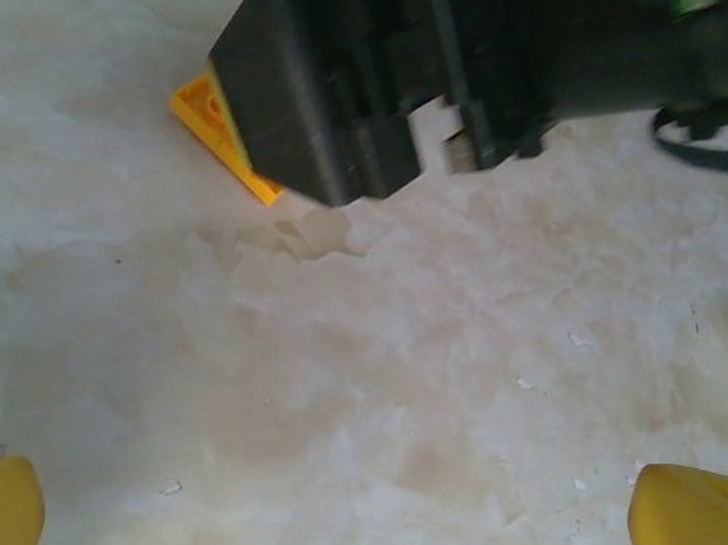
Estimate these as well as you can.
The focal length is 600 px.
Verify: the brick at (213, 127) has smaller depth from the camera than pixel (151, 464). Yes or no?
no
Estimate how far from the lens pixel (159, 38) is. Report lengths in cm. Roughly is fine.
about 28 centimetres
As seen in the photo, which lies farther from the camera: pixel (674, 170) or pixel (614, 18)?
pixel (674, 170)
